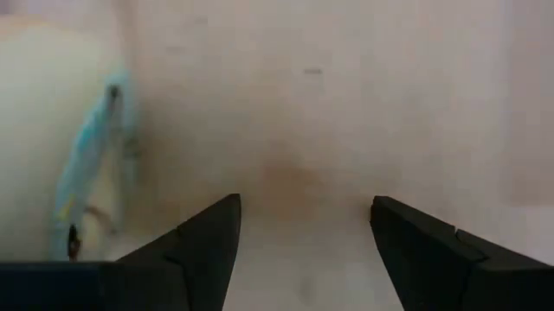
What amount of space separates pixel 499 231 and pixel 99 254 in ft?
0.53

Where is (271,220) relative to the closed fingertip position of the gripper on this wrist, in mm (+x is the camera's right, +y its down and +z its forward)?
(-13, 6, 2)

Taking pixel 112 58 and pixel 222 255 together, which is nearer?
pixel 222 255

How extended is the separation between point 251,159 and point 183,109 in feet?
0.10

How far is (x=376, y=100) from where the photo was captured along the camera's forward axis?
0.11 m

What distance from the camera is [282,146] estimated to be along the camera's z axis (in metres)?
0.11

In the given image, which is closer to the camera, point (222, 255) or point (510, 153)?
point (222, 255)

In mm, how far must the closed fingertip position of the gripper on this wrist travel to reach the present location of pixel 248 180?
24

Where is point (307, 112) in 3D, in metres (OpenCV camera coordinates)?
(0.011, -0.017, 0.108)

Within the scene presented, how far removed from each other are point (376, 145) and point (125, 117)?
9.7 cm

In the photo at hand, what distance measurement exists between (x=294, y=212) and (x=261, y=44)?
6.6cm

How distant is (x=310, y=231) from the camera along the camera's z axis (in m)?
0.11

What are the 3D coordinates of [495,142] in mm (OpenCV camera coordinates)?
(87, -6, 111)

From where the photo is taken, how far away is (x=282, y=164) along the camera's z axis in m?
0.11

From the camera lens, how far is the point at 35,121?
0.10m

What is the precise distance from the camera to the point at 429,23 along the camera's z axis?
0.11 metres

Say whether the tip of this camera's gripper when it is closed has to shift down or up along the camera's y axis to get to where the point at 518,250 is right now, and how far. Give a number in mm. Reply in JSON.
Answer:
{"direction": "down", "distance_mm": 20}

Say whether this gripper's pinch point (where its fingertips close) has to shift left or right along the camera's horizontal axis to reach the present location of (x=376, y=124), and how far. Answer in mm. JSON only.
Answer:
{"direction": "right", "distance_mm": 28}

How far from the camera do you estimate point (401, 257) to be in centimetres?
8.4

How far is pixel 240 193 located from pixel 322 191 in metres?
0.03

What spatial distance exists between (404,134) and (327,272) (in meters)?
0.06

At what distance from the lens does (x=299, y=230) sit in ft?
0.37

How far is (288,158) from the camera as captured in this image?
109mm

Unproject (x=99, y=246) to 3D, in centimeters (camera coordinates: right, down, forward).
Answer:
(-6.9, 3.4, 10.8)
